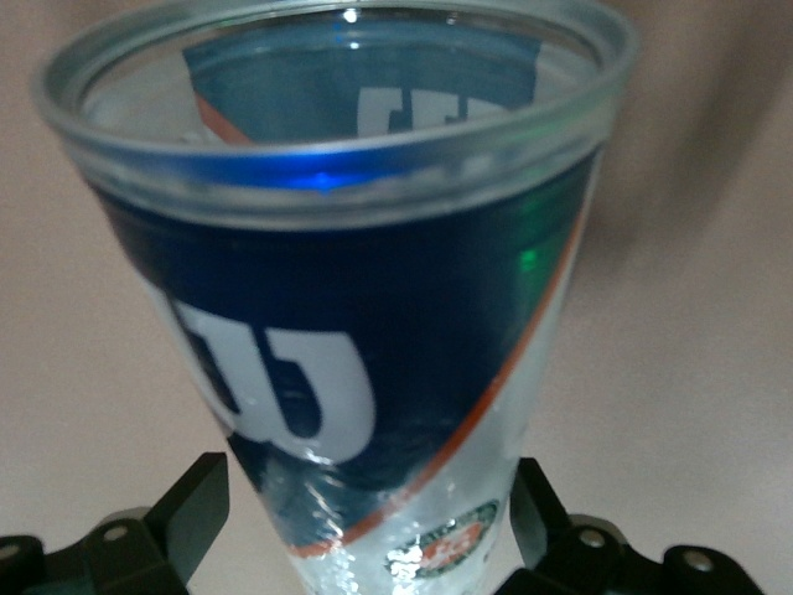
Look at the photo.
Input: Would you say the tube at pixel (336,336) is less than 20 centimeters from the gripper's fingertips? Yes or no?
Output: Yes
